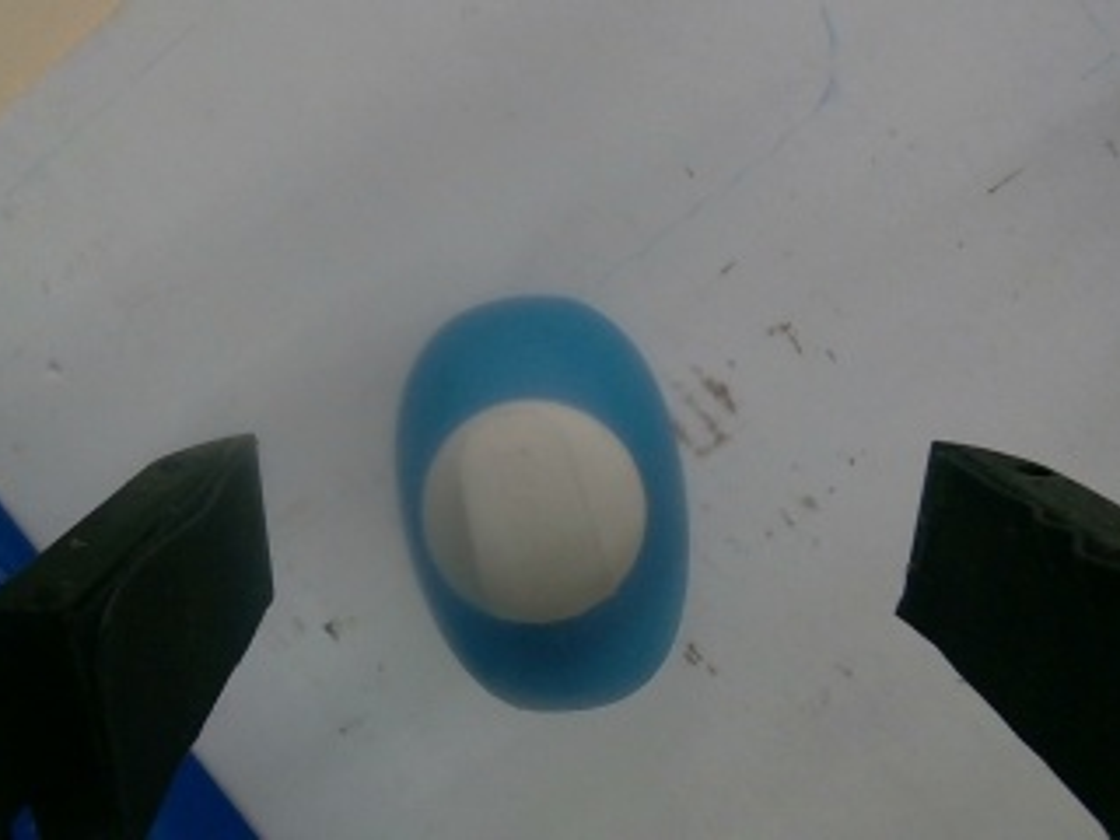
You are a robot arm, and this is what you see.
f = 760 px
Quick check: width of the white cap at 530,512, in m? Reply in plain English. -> The width of the white cap at 530,512 is 0.032 m.
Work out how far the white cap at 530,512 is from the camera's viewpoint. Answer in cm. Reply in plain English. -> From the viewpoint of this photo, the white cap at 530,512 is 10.9 cm away.
